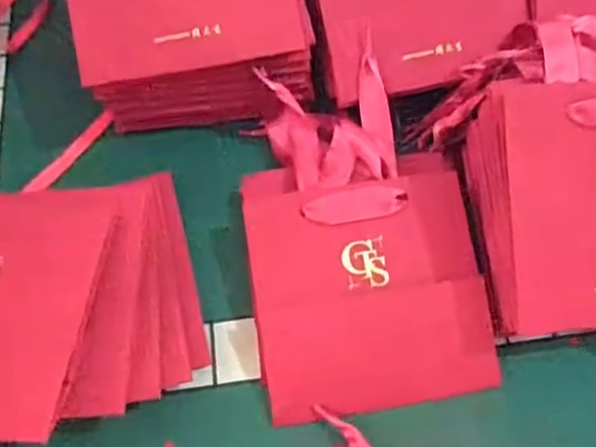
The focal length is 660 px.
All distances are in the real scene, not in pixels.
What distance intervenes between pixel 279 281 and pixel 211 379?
2.89 inches

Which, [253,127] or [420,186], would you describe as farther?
[253,127]

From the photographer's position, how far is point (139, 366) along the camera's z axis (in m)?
0.38

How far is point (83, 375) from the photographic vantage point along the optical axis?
0.36m

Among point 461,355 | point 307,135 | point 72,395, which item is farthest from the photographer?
point 307,135

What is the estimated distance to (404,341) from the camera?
40.1 cm

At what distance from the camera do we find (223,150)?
48.3 cm

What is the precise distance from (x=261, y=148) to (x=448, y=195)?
14.5 centimetres

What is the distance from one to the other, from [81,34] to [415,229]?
239 millimetres

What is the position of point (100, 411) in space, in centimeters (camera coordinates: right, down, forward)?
(-10.4, 10.1, 36.2)

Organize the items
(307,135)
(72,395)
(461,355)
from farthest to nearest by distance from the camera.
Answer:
1. (307,135)
2. (461,355)
3. (72,395)

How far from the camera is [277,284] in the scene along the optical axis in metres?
0.41

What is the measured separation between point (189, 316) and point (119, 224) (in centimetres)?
7.0

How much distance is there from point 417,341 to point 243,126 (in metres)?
0.20

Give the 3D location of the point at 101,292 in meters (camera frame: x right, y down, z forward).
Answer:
(-0.110, 0.039, 0.383)

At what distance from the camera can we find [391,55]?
44.1 centimetres

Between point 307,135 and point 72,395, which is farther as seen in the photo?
point 307,135

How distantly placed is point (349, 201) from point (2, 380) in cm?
21.8

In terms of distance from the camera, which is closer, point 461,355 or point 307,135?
point 461,355

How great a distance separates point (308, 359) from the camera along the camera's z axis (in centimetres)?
39.9

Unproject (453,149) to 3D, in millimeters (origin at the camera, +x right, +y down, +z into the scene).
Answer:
(112, -53, 464)

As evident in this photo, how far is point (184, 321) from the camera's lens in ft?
1.36

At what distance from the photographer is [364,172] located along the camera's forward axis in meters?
0.43
